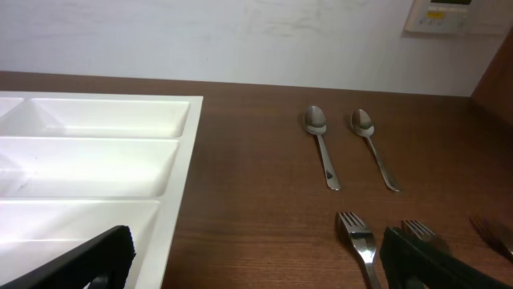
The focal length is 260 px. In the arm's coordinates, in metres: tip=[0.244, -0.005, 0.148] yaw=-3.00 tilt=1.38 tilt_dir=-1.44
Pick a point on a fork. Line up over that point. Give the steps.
Fork: pixel (358, 240)
Spot straight below the gripper: below the image
Error right in the image ≈ 0.118 m
Error up in the image ≈ 0.104 m
Image right, in the arm's axes = (cos(yaw), sin(yaw)) = (cos(-3.00), sin(-3.00)) = (-0.990, -0.141)
Image up, in the arm's axes = (-sin(yaw), cos(yaw)) = (0.141, -0.990)
Move = error right × image right + error up × image up = 0.118 × (-0.990, -0.141) + 0.104 × (0.141, -0.990) = (-0.102, -0.120) m
Goal = tip + move = (0.244, -0.005) + (-0.102, -0.120) = (0.142, -0.125) m
Distance to move = √((-0.102)² + (-0.120)²) = 0.157 m
Lined up before the move (within 0.02 m)? 0.157 ≥ 0.02, so no
